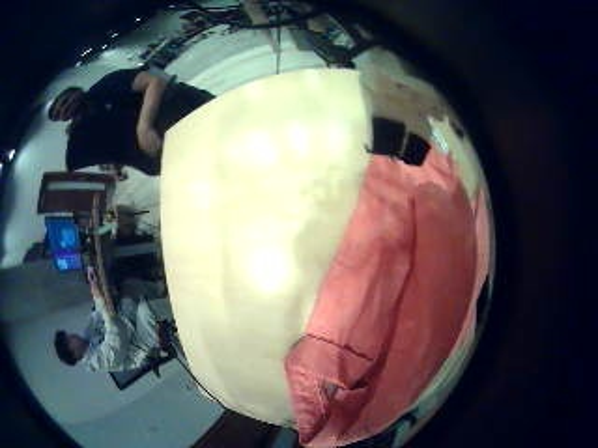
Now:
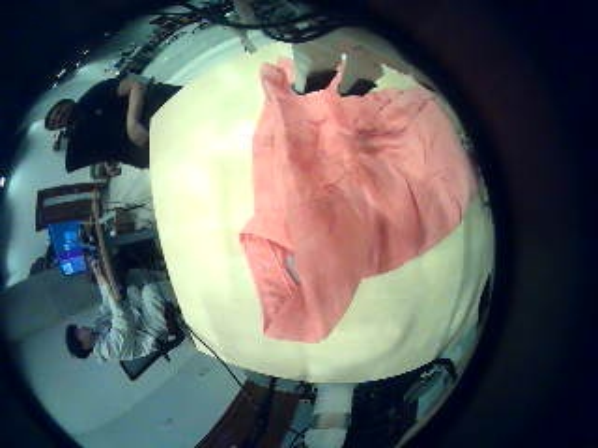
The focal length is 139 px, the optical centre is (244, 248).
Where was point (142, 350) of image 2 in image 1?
[133, 362]
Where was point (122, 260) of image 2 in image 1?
[119, 264]
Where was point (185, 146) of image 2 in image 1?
[216, 203]
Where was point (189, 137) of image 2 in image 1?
[223, 190]
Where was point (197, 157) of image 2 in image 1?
[233, 230]
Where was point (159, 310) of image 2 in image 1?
[154, 328]
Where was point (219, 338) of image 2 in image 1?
[228, 394]
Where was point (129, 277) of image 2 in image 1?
[125, 287]
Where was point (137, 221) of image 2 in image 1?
[139, 223]
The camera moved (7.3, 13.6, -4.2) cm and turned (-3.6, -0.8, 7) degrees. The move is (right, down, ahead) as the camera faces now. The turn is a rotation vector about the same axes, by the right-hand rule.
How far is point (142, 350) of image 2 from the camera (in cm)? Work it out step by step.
Same point in image 1: (133, 362)
Lens distortion: too large to triangulate
Depth ≈ 80.8 cm
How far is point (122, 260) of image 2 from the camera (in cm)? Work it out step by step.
Same point in image 1: (119, 264)
Lens distortion: too large to triangulate
Depth ≈ 140.1 cm
